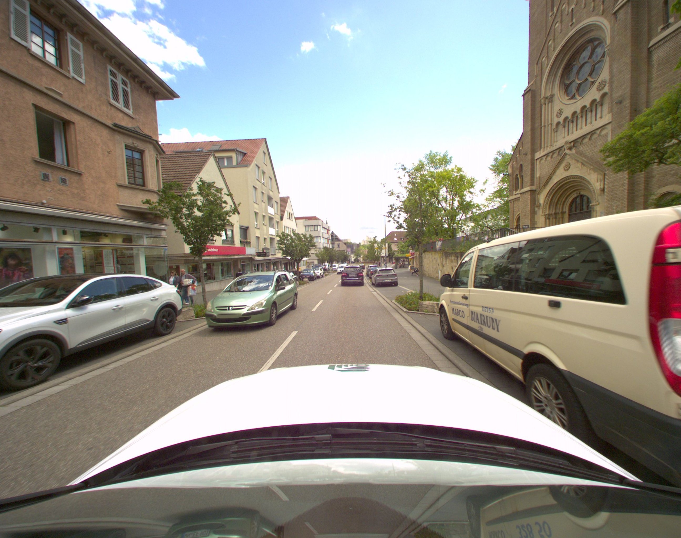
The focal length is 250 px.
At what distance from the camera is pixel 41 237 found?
7.90 metres

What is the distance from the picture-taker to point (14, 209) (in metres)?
6.86

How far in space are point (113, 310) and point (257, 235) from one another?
81.2 feet

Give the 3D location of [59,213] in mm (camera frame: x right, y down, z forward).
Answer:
(-8899, -1657, 7943)

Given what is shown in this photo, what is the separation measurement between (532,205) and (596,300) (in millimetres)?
23072

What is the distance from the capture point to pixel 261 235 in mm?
29797

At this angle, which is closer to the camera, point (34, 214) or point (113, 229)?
point (34, 214)

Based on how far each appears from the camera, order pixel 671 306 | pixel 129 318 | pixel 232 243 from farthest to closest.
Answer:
1. pixel 232 243
2. pixel 129 318
3. pixel 671 306

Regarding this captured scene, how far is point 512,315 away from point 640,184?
17294mm

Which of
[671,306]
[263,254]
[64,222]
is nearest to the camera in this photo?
[671,306]

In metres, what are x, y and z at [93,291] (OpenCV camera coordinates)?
(-5.86, 0.55, 5.93)

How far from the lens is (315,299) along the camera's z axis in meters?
12.8

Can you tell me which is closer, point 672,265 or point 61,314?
point 672,265

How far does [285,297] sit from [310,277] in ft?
73.9

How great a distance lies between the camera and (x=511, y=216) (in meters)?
24.1

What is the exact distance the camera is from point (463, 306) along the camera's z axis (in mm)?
4106

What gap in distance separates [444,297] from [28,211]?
11281 mm

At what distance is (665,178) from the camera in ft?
39.6

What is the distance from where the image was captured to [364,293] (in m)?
15.4

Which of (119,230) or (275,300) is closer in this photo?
(275,300)

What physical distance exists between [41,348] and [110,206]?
8.17 m

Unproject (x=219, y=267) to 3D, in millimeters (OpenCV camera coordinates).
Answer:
(-10206, -25, 20714)

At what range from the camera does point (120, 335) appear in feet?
16.4
